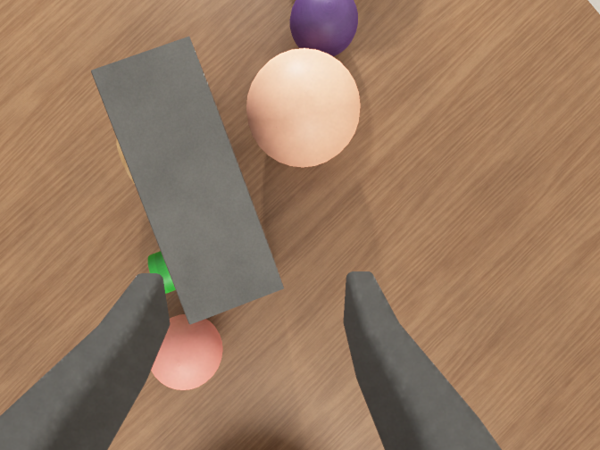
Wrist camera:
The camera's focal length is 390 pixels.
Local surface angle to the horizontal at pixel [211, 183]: 0°
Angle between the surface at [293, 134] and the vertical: 52°
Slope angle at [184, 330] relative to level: 50°
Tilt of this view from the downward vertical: 6°
